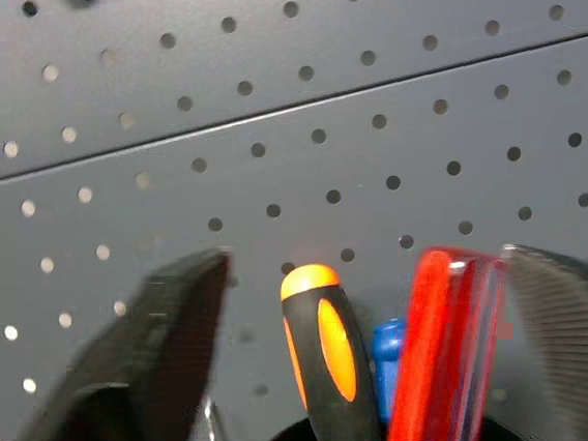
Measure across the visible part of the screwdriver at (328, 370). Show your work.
Actual size ≈ 2.9 cm
Opposite edges: (296, 378), (367, 362)
Size in pixels = √((367 - 296)² + (378 - 362)²) = 73 px
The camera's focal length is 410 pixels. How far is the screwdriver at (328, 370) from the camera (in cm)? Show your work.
Distance from the camera = focal length × actual size / size in pixels = 410 × 2.9 / 73 = 16.3 cm
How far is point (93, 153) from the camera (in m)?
0.206
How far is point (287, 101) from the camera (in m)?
0.202
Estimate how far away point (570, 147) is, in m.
0.202
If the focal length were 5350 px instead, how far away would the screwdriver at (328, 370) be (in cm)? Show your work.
Distance from the camera = focal length × actual size / size in pixels = 5350 × 2.9 / 73 = 212.5 cm
